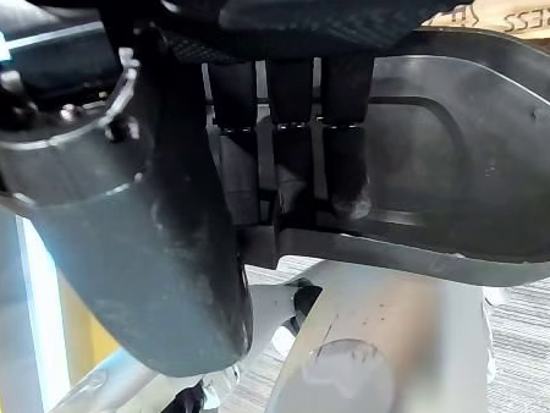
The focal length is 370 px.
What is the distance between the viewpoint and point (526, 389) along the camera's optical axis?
2.109 feet

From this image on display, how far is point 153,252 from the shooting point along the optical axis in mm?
61

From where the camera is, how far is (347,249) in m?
0.116

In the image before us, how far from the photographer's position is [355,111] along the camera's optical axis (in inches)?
4.38

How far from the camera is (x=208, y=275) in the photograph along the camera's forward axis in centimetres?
7.1

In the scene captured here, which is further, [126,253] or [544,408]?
[544,408]

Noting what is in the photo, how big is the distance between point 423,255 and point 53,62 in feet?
0.336

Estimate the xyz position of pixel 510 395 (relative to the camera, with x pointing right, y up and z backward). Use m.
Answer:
(0.389, -0.312, -0.656)

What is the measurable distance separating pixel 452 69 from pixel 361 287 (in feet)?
0.381

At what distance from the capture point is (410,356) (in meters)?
0.168

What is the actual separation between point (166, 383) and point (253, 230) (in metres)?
0.257

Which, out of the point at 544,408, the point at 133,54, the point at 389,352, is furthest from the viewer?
the point at 544,408

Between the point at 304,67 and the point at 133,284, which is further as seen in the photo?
the point at 304,67

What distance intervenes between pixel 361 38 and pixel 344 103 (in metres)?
0.049

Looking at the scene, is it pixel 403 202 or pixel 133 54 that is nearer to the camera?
pixel 133 54

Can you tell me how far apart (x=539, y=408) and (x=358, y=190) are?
0.731 meters

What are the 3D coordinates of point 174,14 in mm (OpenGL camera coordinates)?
(-15, 29, -53)

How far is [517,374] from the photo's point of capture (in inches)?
25.43

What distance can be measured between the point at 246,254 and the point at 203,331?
33mm

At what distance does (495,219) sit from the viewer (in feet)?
0.416

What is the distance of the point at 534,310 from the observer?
2.041 ft

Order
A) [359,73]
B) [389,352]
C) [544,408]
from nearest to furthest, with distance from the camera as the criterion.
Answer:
[359,73]
[389,352]
[544,408]

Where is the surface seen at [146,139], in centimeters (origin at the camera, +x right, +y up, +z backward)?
(-1.8, 1.0, -5.1)
